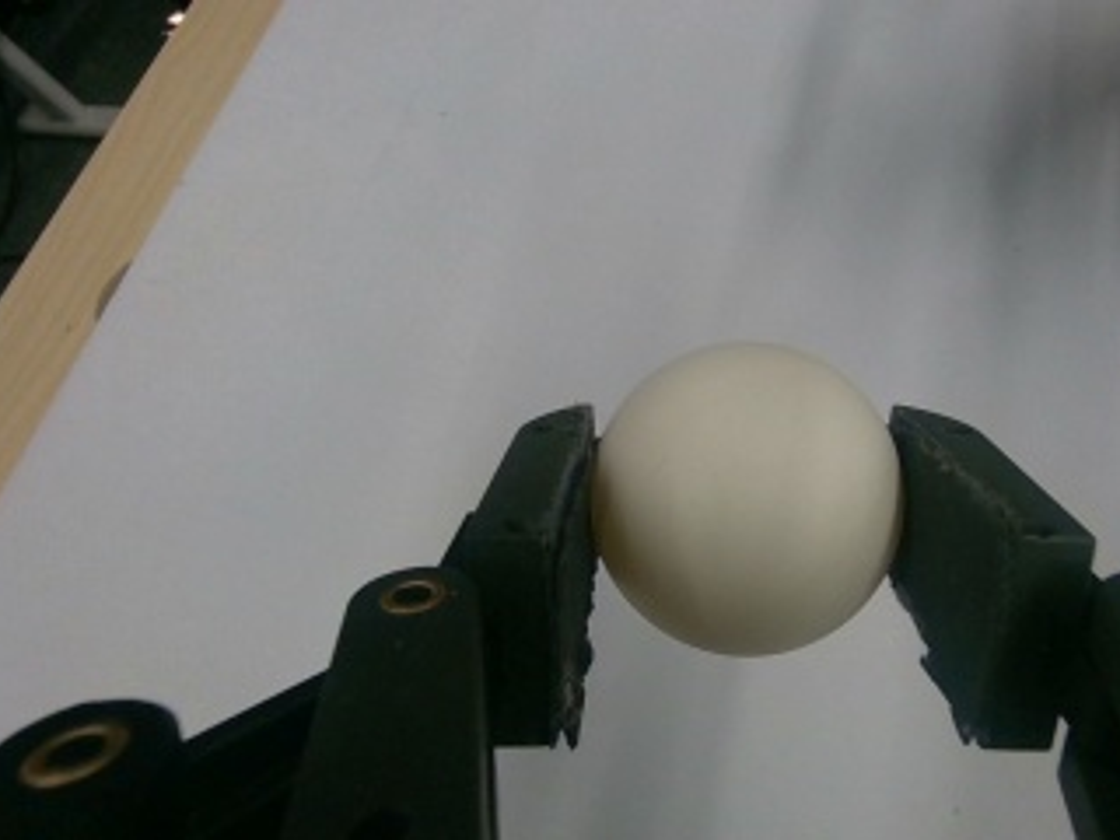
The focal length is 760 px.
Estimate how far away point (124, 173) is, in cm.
41.3
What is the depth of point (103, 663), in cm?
27.8
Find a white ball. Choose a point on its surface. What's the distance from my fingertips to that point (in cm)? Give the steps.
Where the fingertips would meet: pixel (740, 470), depth ≈ 11.4 cm
White ball: pixel (743, 477), depth ≈ 7.7 cm
Ahead = object depth − fingertip depth = 7.7 − 11.4 = -3.7 cm
Right of the fingertips ≈ -0.3 cm
Down from the fingertips ≈ -0.2 cm
Total distance = √(ahead² + right² + down²) = √((-3.7)² + (-0.3)² + (-0.2)²) = 3.7 cm
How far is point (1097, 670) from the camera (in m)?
0.06
